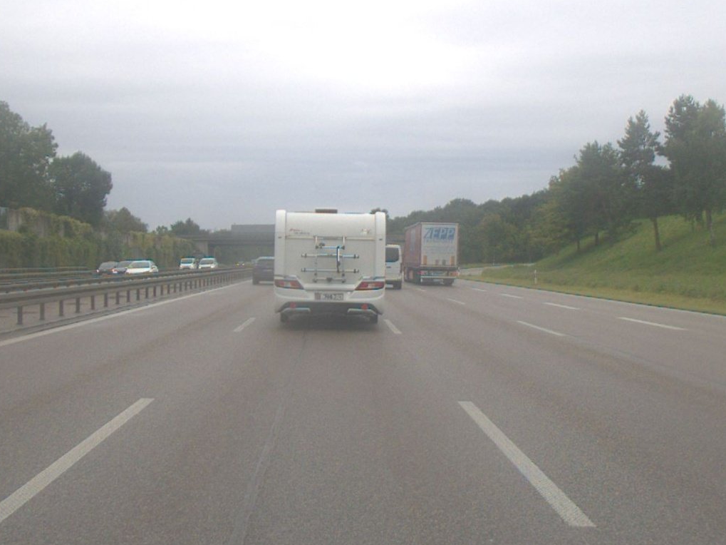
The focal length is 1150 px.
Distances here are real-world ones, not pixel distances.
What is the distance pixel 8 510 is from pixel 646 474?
436 cm

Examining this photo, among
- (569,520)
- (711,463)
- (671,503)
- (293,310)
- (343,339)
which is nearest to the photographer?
(569,520)

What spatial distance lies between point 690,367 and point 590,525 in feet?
35.4

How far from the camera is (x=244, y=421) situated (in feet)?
35.9

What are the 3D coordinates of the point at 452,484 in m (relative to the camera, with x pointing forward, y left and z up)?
(7.89, -0.61, -1.38)

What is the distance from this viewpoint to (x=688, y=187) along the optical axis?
79.4 meters

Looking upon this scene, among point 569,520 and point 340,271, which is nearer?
point 569,520

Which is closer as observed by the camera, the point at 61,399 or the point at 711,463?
the point at 711,463

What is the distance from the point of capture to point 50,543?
20.2 ft

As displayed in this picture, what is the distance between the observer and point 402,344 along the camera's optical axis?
68.1 ft

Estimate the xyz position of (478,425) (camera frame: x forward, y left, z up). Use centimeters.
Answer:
(1067, -107, -134)

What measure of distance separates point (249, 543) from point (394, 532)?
32.6 inches

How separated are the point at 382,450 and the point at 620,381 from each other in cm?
636

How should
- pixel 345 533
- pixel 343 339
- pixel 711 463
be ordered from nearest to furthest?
pixel 345 533
pixel 711 463
pixel 343 339

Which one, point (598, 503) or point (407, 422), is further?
point (407, 422)

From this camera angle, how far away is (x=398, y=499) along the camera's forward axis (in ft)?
24.1

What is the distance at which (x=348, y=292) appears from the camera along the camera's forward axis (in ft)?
78.9

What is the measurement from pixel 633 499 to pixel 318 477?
216cm

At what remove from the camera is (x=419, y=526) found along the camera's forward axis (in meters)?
6.75

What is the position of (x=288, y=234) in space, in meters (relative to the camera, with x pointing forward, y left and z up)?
(23.98, 1.56, 0.75)

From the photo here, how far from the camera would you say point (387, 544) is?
6.36 m

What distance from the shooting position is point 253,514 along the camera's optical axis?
273 inches

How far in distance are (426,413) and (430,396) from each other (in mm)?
1207
